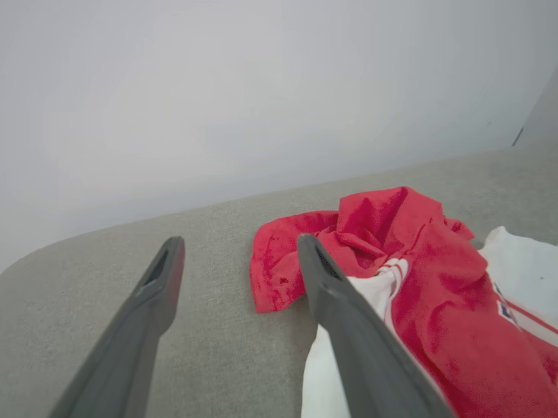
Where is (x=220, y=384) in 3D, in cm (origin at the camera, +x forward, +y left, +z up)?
(22.2, 4.7, -13.9)

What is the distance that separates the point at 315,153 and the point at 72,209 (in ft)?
1.39

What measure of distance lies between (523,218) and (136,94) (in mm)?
498

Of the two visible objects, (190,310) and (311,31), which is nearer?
(190,310)

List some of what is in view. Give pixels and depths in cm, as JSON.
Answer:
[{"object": "pale wall", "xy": [163, 87], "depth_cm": 35.8}]

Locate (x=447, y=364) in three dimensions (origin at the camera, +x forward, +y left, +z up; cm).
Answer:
(19.1, -10.5, -9.8)

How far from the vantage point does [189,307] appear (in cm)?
27.4

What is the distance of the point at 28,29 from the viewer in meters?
0.28

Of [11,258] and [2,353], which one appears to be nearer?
[2,353]

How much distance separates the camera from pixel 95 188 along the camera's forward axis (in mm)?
425

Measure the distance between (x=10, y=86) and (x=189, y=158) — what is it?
0.807 feet

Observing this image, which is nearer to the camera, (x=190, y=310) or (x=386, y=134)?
(x=190, y=310)

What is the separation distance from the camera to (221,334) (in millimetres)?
254

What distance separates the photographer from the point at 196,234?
0.36 metres

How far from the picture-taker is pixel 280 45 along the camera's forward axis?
36.6 cm

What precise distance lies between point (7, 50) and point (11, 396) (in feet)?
1.21

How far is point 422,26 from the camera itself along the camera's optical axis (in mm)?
407

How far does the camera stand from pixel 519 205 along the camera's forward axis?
377mm
